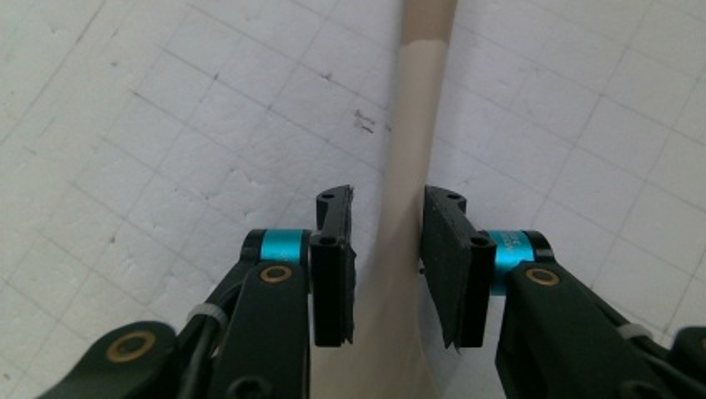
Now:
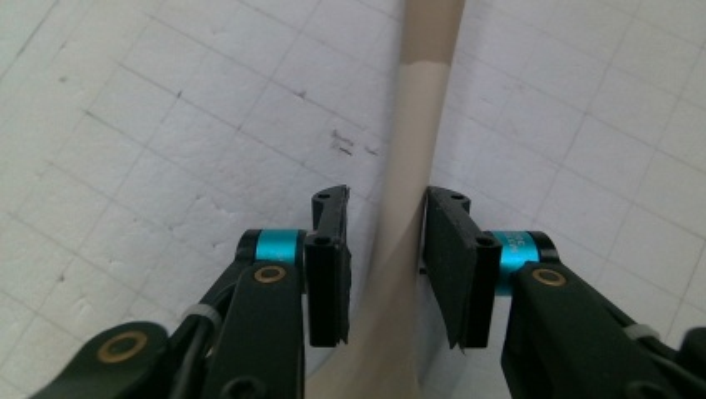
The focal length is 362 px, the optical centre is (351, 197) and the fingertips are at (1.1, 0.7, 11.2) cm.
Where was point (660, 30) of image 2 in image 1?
[680, 13]
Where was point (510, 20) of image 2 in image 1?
[528, 5]
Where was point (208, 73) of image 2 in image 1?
[242, 57]
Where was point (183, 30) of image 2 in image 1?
[220, 18]
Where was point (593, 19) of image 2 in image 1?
[612, 2]
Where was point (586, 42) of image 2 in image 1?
[604, 25]
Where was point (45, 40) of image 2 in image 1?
[100, 29]
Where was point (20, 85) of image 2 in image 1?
[79, 69]
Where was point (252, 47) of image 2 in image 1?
[282, 33]
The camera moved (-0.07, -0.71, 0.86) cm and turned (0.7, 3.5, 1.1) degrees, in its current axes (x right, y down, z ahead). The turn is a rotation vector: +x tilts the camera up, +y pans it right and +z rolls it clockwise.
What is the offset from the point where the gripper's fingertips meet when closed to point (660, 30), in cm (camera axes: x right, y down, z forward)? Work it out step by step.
In image 1: (680, 13)
Lens distortion: small
Without the rotation = (680, 13) rotated by (-0.7, -3.5, -1.1) degrees = (637, 22)
Shift in x = 637 - 660 = -23 px
Pixels from centre = 637 - 351 = 286 px
Depth = (focal length × move right - pixels from centre × move ahead) / shift = (362 × (-0.07) - 286 × 0.86) / (-23) = (-25.34 - 245.96) / (-23) = -271.3 / (-23) = 11.8 cm
Right of the camera = (x - centre x) × depth / focal length = (660 - 351) × 11.8 / 362 = 10.1 cm
Down from the camera = (y - centre y) × depth / focal length = (30 - 197) × 11.8 / 362 = -5.4 cm
Offset = (right, down, depth) - fingertips = (10.1, -5.4, 11.8) - (1.1, 0.7, 11.2) = (9.0, -6.1, 0.6) cm
Between the fingers? no
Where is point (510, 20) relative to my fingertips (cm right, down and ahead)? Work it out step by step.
In image 1: (528, 5)
Lens distortion: small
Without the rotation = (528, 5) rotated by (-0.7, -3.5, -1.1) degrees = (497, 13)
Shift in x = 497 - 510 = -13 px
Pixels from centre = 497 - 351 = 146 px
Depth = (focal length × move right - pixels from centre × move ahead) / shift = (362 × (-0.07) - 146 × 0.86) / (-13) = (-25.34 - 125.56) / (-13) = -150.9 / (-13) = 11.6 cm
Right of the camera = (x - centre x) × depth / focal length = (510 - 351) × 11.6 / 362 = 5.1 cm
Down from the camera = (y - centre y) × depth / focal length = (20 - 197) × 11.6 / 362 = -5.7 cm
Offset = (right, down, depth) - fingertips = (5.1, -5.7, 11.6) - (1.1, 0.7, 11.2) = (4.0, -6.4, 0.4) cm
Between the fingers? no
